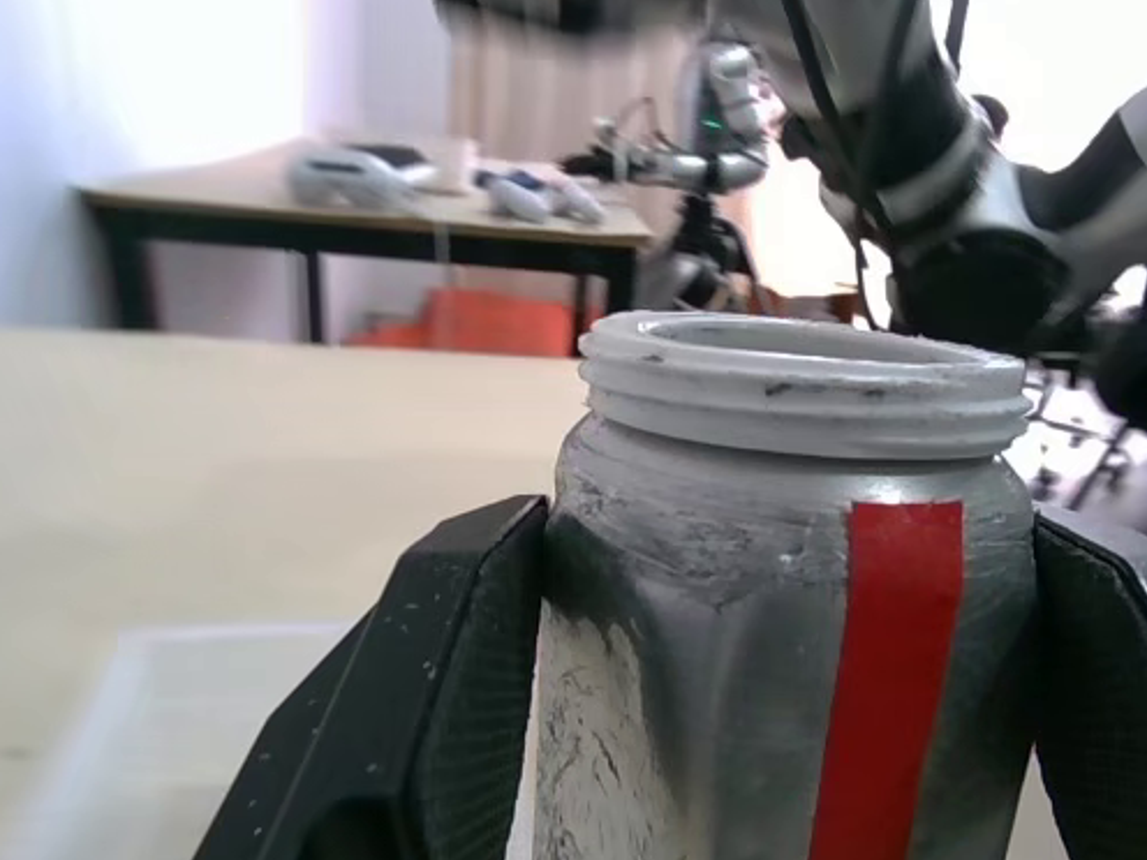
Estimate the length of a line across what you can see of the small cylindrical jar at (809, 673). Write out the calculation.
True size ≈ 5.0 cm
Opposite edges: (542, 665), (1032, 681)
Size in pixels = √((1032 − 542)² + (681 − 665)²) = 490 px
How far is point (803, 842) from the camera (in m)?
0.08
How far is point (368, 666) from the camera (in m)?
0.07
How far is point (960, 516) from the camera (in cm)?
7.8
